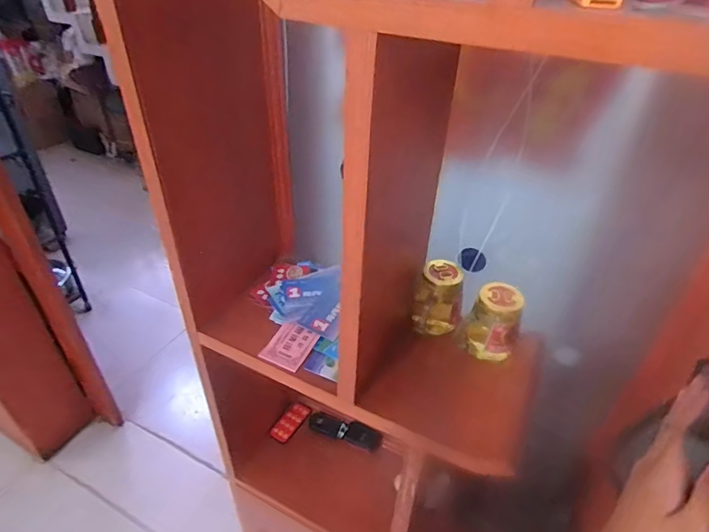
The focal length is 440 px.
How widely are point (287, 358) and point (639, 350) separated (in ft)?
1.320

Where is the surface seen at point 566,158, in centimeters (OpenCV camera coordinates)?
(23.1, -11.7, 48.2)

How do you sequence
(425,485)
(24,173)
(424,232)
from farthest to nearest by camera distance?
(24,173) > (425,485) > (424,232)

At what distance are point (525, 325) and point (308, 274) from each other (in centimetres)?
30.5

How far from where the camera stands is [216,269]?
0.673 metres

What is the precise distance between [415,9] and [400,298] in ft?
1.194

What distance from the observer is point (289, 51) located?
0.525 metres

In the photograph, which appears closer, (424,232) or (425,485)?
(424,232)

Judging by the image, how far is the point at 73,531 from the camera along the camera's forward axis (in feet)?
6.119

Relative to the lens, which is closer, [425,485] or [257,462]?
[425,485]

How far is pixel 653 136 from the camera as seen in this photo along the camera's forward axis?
41.6 centimetres

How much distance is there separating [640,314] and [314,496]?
0.714 m

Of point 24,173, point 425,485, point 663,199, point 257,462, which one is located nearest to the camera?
point 663,199

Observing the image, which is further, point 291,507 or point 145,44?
point 291,507

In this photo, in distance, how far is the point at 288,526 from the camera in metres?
0.947

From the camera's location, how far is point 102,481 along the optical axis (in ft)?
6.262

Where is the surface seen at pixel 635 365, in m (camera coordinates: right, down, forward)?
(0.318, 0.113, 0.501)

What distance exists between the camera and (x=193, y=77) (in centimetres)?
47.2

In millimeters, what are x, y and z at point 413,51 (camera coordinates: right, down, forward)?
(54, -197, 405)

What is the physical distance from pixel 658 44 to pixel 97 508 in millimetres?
2408

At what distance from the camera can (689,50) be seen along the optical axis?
21.5 centimetres

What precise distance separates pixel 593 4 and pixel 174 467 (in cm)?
226.0

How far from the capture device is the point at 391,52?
0.396 metres
